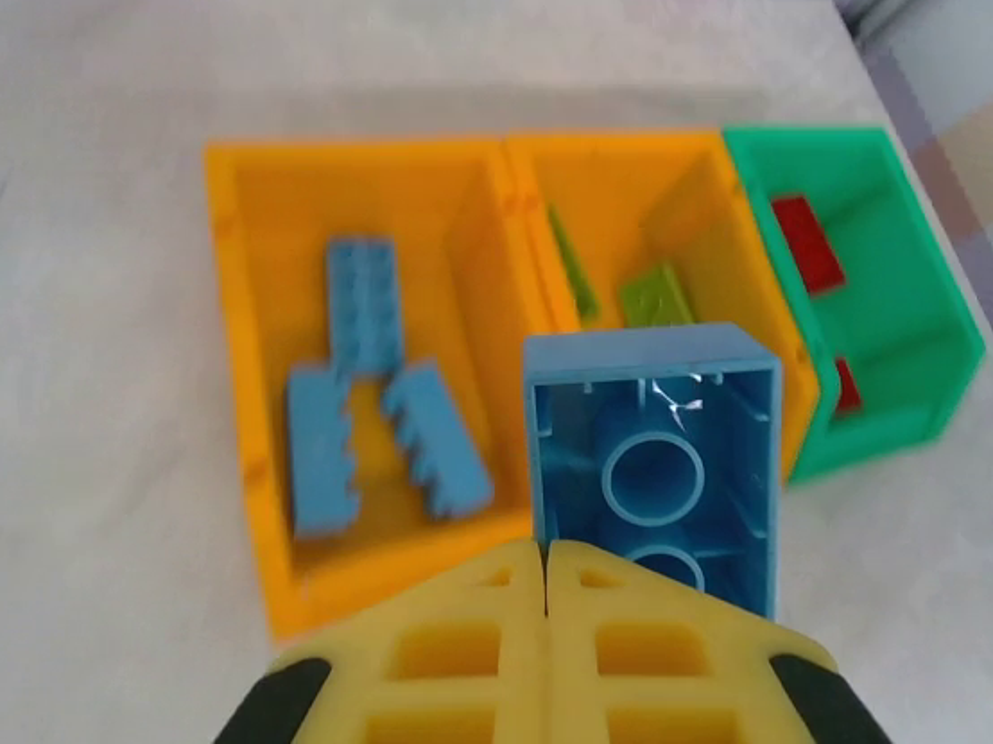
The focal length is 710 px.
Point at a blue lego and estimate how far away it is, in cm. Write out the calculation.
Location: (447, 465)
Edges: (400, 370), (469, 515)
Size in the image = √((469 − 400)² + (515 − 370)²) = 161 px
Actual size ≈ 6.7 cm
Distance from the camera = focal length × actual size / size in the image = 710 × 6.7 / 161 = 29.5 cm
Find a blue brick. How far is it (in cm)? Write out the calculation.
Location: (327, 502)
Edges: (315, 367), (328, 533)
Size in the image = √((328 − 315)² + (533 − 367)²) = 167 px
Actual size ≈ 6.6 cm
Distance from the camera = focal length × actual size / size in the image = 710 × 6.6 / 167 = 28.1 cm
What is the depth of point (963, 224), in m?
0.580
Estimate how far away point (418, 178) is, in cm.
30.2
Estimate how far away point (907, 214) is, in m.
0.395
